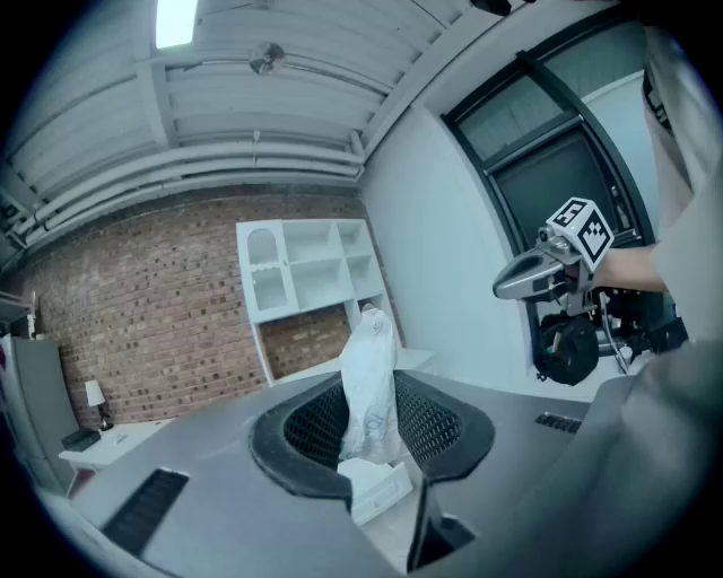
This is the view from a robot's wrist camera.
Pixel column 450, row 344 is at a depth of 127 cm.
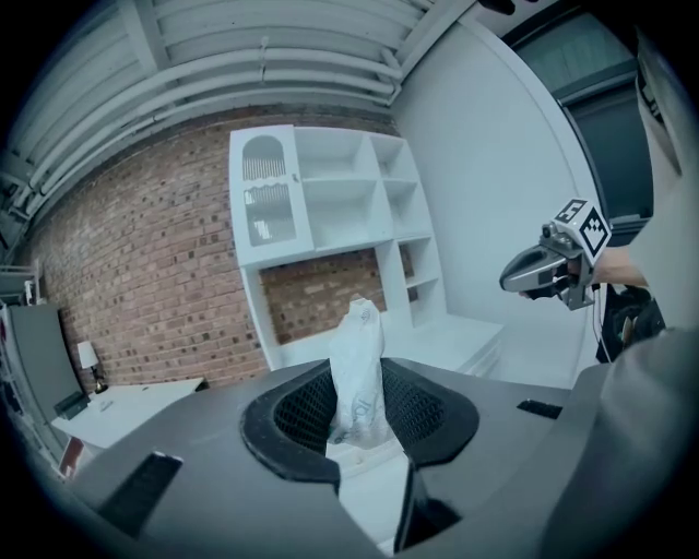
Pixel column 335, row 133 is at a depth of 70 cm.
